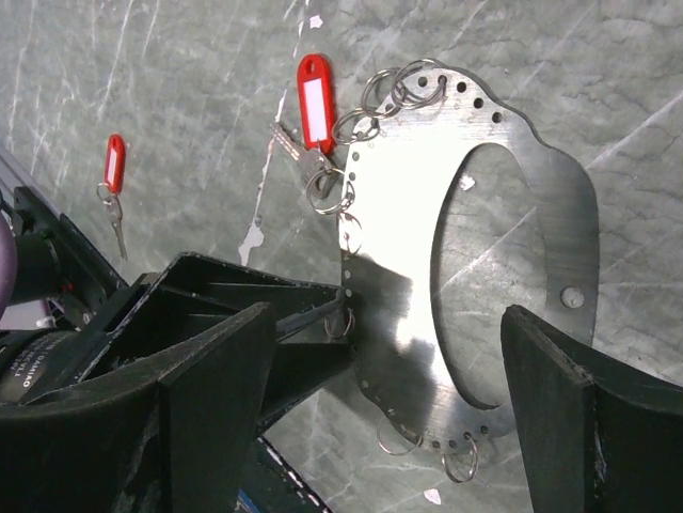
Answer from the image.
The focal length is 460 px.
Input: Regarding the picture, is the metal plate at <402, 166> down or up from the red-tagged key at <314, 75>?
Output: down
Input: To close up the space between the gripper and the red-tagged key, which way should the gripper move sideways?
Output: left
Input: Does the gripper overshoot the metal plate at <402, 166> with its fingertips when it advances 0.039 m in its pointing direction? Yes or no?
Output: no
